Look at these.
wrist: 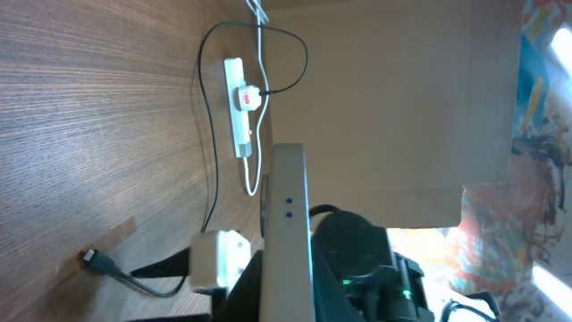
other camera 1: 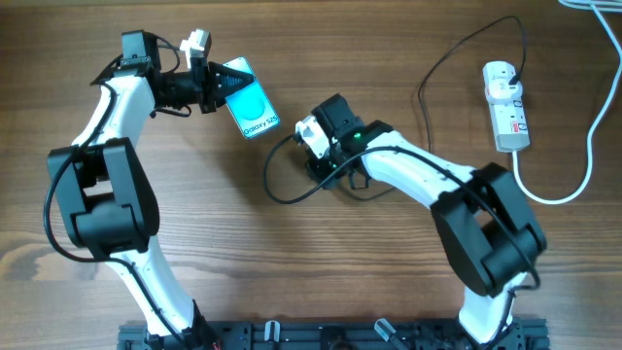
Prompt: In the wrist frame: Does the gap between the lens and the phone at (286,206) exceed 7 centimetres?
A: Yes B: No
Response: A

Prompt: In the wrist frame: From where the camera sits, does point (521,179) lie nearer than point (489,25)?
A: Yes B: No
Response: B

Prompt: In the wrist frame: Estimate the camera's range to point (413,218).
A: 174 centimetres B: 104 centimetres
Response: B

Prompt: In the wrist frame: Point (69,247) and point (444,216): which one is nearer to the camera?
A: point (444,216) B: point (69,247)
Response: B

